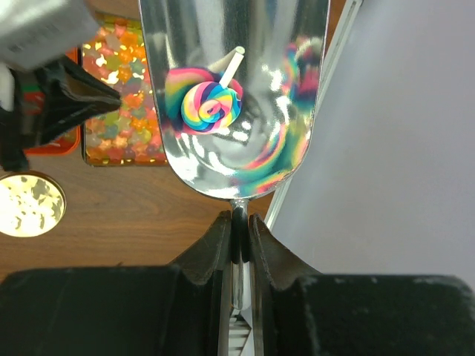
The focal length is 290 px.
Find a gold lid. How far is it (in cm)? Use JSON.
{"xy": [32, 198], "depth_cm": 35.7}
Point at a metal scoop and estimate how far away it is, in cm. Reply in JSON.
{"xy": [236, 163], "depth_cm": 11.7}
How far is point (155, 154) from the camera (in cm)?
42.0
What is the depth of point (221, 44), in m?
0.10
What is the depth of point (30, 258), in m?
0.38
